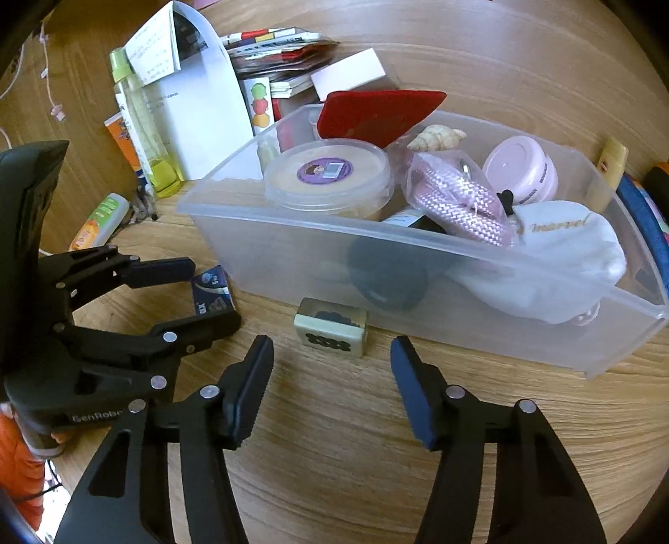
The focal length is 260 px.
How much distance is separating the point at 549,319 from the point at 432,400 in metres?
0.06

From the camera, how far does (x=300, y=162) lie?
134 millimetres

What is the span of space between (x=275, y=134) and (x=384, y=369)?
0.562 ft

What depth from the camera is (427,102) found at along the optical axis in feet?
0.39

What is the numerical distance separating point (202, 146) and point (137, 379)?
0.874ft

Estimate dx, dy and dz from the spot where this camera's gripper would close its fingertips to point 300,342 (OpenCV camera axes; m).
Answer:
(-0.017, -0.001, 0.010)

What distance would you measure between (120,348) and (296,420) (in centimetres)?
9.0

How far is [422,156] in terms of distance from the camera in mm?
103

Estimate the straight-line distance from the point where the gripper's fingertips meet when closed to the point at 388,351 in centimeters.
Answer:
3.0

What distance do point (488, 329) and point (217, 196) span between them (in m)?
0.15

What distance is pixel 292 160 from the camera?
13.6 cm

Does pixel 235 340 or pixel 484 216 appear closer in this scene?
pixel 484 216

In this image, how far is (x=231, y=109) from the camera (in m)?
0.20

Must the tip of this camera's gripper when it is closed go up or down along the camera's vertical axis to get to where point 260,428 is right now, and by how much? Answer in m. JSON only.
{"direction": "down", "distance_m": 0.038}

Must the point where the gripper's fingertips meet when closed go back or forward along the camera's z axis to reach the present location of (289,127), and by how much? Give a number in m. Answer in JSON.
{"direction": "forward", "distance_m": 0.051}

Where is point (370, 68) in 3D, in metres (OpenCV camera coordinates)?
(0.036, -0.190, 0.175)

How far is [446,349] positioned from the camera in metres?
0.13

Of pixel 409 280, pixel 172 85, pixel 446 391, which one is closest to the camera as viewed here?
pixel 446 391

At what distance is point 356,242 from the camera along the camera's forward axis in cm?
8.5

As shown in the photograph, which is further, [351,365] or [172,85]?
[172,85]

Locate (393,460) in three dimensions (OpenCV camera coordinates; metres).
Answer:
(0.029, 0.084, 0.095)

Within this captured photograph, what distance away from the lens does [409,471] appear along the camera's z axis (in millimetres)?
90

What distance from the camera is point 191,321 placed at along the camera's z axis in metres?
0.12

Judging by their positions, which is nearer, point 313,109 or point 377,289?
point 377,289

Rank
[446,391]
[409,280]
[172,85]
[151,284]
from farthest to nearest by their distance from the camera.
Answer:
[172,85] > [151,284] > [409,280] > [446,391]

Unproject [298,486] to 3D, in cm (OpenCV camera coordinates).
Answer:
(-1.4, 9.6, 9.1)

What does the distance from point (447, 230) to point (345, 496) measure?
128 mm
